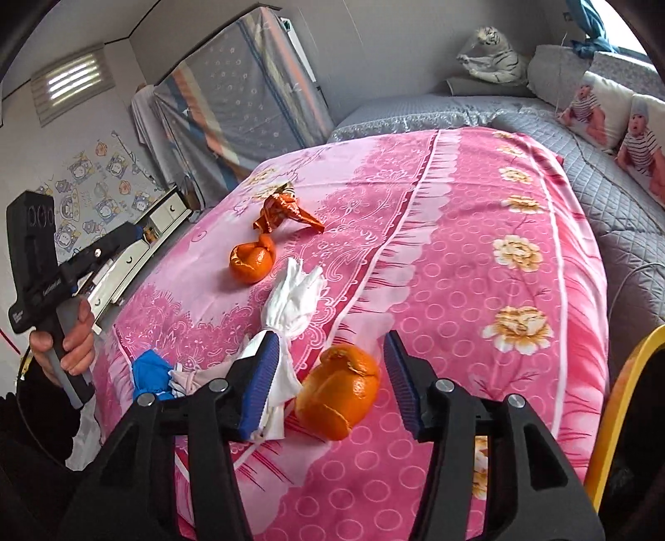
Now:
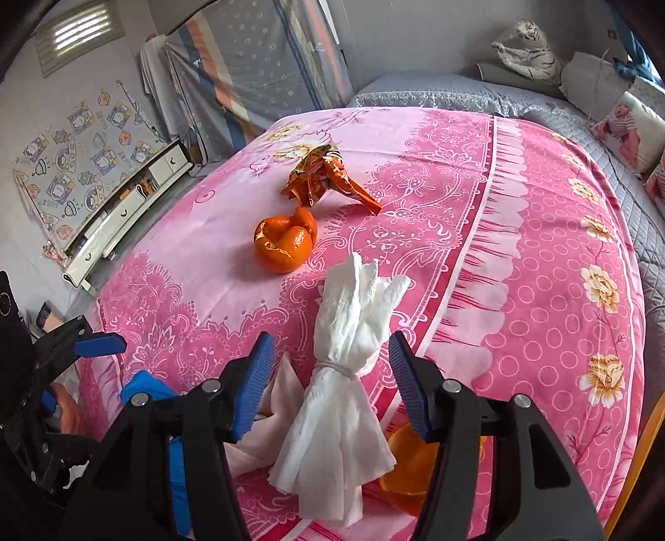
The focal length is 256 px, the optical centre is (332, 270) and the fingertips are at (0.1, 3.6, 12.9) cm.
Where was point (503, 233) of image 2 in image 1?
[422, 228]
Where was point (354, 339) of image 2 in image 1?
[282, 311]
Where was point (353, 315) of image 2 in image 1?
[282, 296]
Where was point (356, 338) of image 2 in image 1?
[284, 310]
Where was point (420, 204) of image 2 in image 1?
[357, 219]
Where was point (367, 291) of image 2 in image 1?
[294, 280]
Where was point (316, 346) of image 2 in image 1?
[261, 321]
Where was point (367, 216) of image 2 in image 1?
[315, 235]
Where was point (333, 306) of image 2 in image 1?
[272, 293]
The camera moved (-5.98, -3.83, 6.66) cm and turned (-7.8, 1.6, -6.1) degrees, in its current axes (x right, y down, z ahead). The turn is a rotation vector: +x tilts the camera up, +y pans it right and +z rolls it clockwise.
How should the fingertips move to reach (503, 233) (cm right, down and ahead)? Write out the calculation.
In image 1: (422, 228)
Lens distortion: too large to triangulate
Depth by eye: about 19.2 cm
Right of the camera: about 15.5 cm
Down from the camera: about -3.3 cm
Offset = (right, down, depth) - fingertips = (15.5, -3.3, 19.2) - (0.1, 3.6, 12.9) = (15.4, -6.9, 6.3) cm
Would the fingertips close on that exact spot? no
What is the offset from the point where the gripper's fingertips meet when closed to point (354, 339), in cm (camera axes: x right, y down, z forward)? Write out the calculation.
In image 1: (282, 311)
Lens distortion: small
Without the rotation = (282, 311) rotated by (7.8, -1.6, 6.1) degrees = (273, 270)
Disparity in x = 273 - 354 = -81 px
Pixels from centre = 273 - 332 = -59 px
Depth = (focal length * move right - pixels from centre * move ahead) / disparity = (256 * (-5.98) - (-59) * 6.66) / (-81) = (-1530.88 - (-392.94)) / (-81) = -1137.94 / (-81) = 14.0 cm
Right of the camera = (x - centre x) * depth / focal length = (354 - 332) * 14.0 / 256 = 1.2 cm
Down from the camera = (y - centre y) * depth / focal length = (339 - 270) * 14.0 / 256 = 3.8 cm
Offset = (right, down, depth) - fingertips = (1.2, 3.8, 14.0) - (0.1, 3.6, 12.9) = (1.1, 0.2, 1.1) cm
Would the fingertips close on that exact spot? maybe
